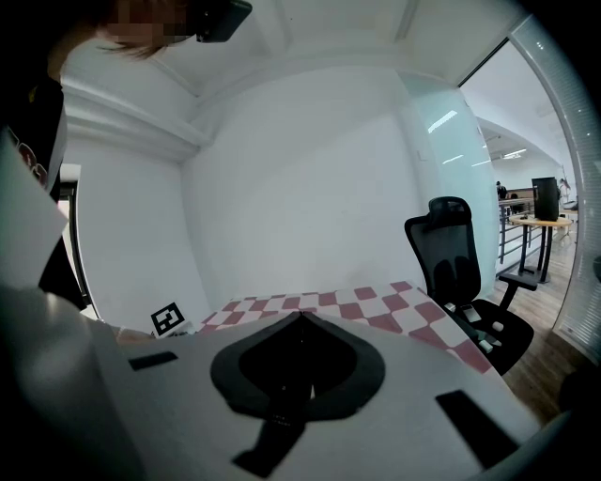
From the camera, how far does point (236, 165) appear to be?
1083 mm

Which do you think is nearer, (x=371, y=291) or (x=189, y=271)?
(x=371, y=291)

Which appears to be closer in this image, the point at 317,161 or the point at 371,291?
the point at 371,291

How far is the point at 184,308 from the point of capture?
3.536 feet

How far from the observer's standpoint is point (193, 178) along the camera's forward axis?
3.846 feet

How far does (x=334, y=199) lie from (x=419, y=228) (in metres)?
0.59

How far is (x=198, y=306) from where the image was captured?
4.060 feet

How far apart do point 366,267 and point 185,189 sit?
1.90m

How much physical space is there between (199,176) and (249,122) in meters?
0.70

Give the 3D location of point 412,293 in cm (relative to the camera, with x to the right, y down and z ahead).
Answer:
(37.4, 17.9, 38.9)

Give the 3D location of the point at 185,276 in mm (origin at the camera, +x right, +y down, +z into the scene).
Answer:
(-1161, 364, 1173)

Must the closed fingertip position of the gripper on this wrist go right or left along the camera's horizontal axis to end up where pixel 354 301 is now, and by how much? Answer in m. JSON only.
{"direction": "right", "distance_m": 0.188}

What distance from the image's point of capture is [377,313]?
0.36 m

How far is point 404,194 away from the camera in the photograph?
92.1 cm

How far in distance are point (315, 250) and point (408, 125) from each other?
1.31 meters

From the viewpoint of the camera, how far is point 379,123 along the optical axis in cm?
85.4

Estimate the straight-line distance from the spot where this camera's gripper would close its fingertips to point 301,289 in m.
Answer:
1.11

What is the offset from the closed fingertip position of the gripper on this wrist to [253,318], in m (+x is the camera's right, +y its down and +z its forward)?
(-0.161, 0.218, 0.340)

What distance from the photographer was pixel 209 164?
3.677ft

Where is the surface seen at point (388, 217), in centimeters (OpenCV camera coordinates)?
(65.6, -17.3, 96.8)

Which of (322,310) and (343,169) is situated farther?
(343,169)

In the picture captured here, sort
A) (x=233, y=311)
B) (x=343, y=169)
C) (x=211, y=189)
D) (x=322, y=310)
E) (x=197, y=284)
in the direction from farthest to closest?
1. (x=197, y=284)
2. (x=211, y=189)
3. (x=343, y=169)
4. (x=233, y=311)
5. (x=322, y=310)

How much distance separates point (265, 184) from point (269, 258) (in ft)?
1.98

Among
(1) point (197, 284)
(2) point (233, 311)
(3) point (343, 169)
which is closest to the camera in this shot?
(2) point (233, 311)

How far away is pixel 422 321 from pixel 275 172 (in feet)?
3.89

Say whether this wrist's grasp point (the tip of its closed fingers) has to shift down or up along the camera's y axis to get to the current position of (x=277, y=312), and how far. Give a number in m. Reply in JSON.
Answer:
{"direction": "down", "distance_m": 0.201}

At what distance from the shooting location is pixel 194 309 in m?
1.18
